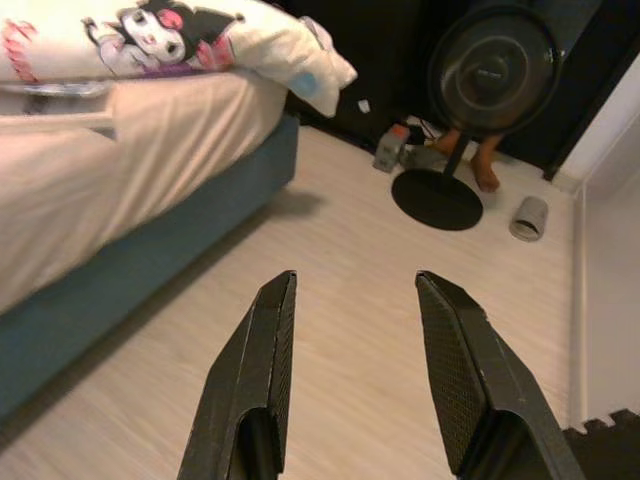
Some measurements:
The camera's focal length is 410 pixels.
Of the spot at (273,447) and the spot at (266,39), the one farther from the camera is the spot at (266,39).
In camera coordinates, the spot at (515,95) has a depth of 109.6 cm.
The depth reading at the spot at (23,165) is 51.2 cm.
